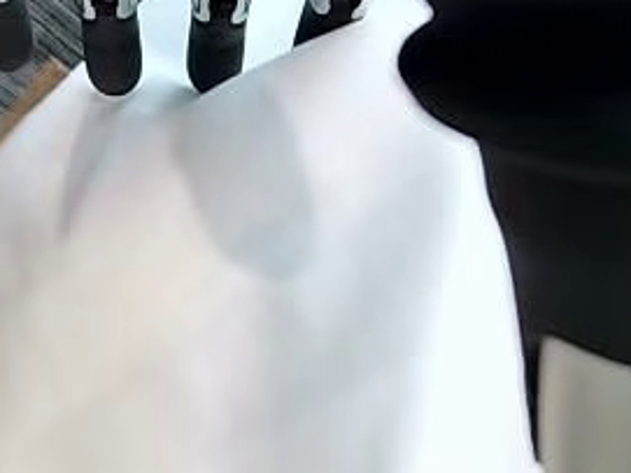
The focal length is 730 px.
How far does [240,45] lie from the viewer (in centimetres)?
16.9

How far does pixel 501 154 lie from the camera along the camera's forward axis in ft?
0.216

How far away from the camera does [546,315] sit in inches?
2.84

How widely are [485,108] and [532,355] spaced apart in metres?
0.027

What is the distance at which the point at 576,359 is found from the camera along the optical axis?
71 mm

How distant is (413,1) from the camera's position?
169mm

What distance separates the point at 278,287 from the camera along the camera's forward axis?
158mm

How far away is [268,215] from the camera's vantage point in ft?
0.530

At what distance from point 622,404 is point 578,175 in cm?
2.2

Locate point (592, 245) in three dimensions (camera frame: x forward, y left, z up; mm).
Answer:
(64, -21, -1)

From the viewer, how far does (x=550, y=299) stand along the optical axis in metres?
0.070

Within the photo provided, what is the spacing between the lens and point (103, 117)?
17.6 cm

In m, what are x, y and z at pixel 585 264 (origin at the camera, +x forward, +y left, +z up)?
(0.065, -0.021, -0.002)

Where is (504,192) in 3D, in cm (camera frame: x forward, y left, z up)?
(6.9, -1.6, 0.4)
